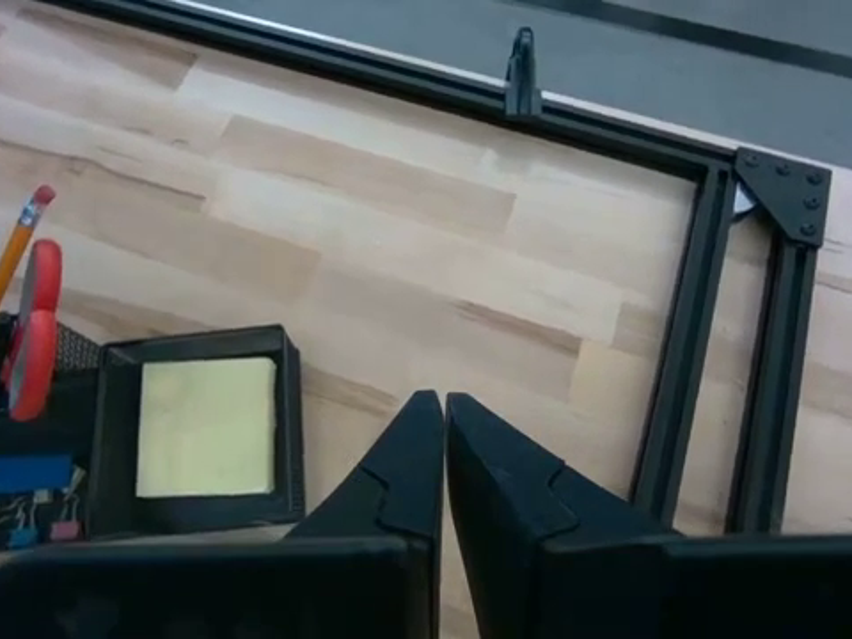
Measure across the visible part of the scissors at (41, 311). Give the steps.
Actual size: about 7.9 cm
Endpoints: (16, 420), (58, 243)
Size in the image = sqrt((58 - 16)^2 + (420 - 243)^2) = 182 px
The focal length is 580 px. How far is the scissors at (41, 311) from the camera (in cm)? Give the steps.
Distance from the camera = focal length * actual size / size in the image = 580 * 7.9 / 182 = 25.2 cm
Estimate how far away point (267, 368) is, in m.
0.346
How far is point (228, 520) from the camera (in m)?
0.330
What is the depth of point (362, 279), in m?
0.393
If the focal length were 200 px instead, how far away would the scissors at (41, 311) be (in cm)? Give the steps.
Distance from the camera = focal length * actual size / size in the image = 200 * 7.9 / 182 = 8.7 cm
